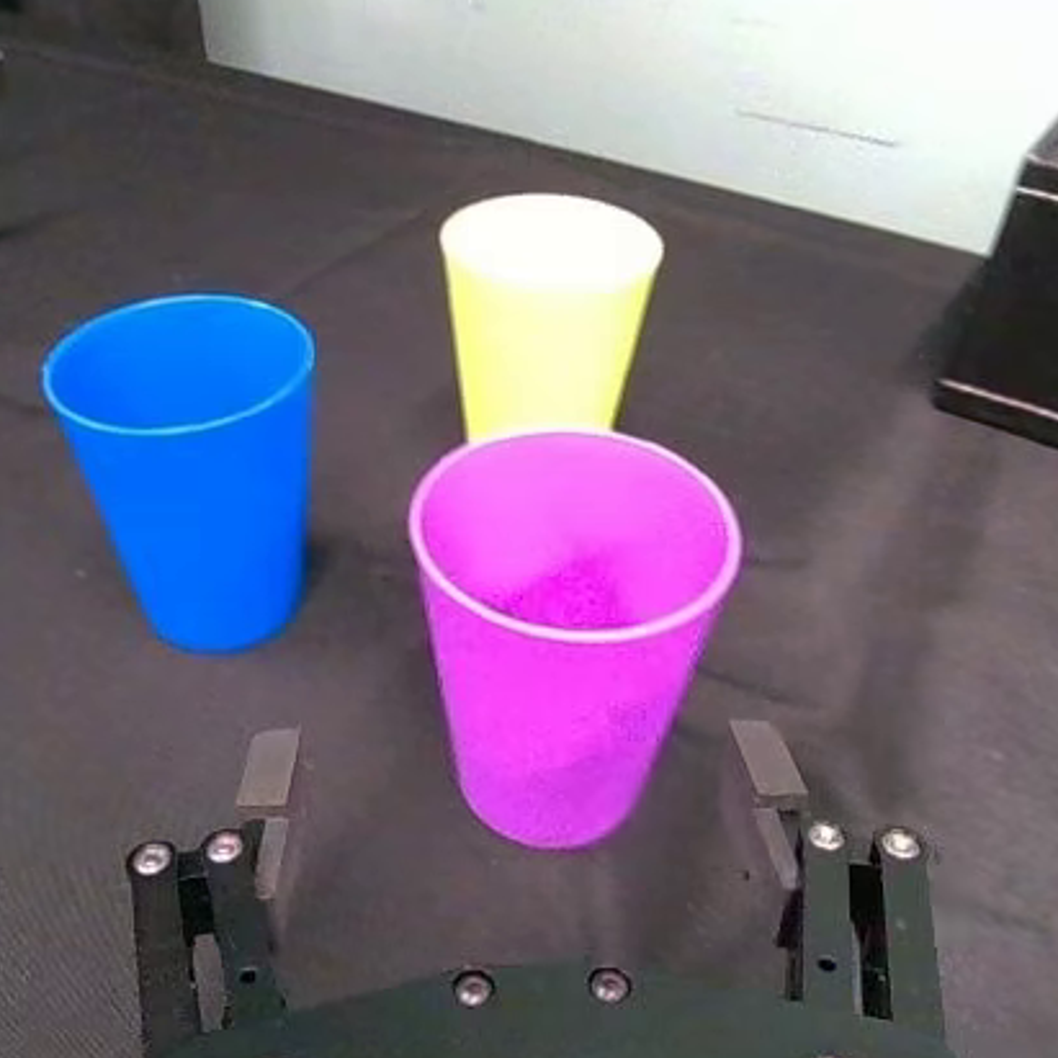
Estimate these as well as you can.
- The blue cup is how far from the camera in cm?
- The camera is 22.7 cm from the blue cup.
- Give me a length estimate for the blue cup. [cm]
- I'd put the blue cup at 9.4 cm.
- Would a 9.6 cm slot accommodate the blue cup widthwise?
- Yes
